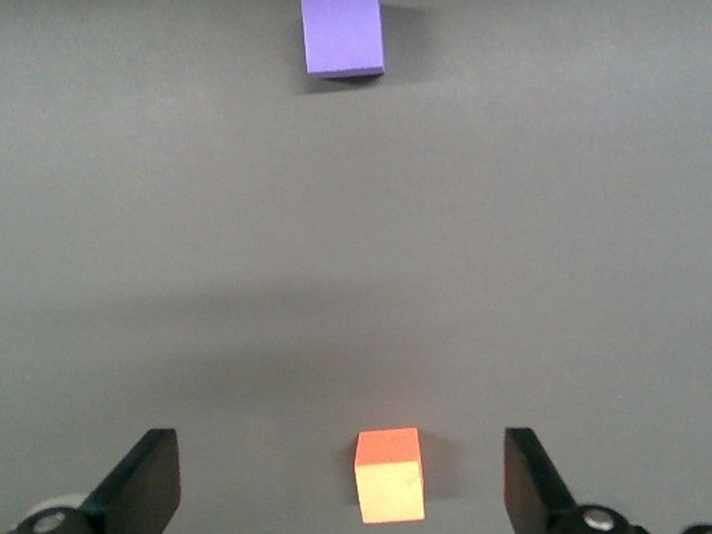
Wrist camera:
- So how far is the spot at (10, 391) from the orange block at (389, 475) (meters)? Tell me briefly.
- Going straight from the spot at (10, 391) to the orange block at (389, 475) covers 0.419 meters.
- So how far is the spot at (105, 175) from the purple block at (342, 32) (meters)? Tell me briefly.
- Going straight from the spot at (105, 175) to the purple block at (342, 32) covers 0.273 meters.
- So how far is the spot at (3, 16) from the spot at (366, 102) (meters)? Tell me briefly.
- Going straight from the spot at (3, 16) to the spot at (366, 102) covers 0.349 meters.
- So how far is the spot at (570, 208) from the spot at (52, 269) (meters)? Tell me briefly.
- Going straight from the spot at (570, 208) to the spot at (52, 269) covers 0.517 meters.
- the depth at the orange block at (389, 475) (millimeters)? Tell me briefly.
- The camera is separated from the orange block at (389, 475) by 531 millimeters.
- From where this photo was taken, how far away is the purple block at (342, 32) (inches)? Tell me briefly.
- The estimated depth of the purple block at (342, 32) from the camera is 17.4 inches.
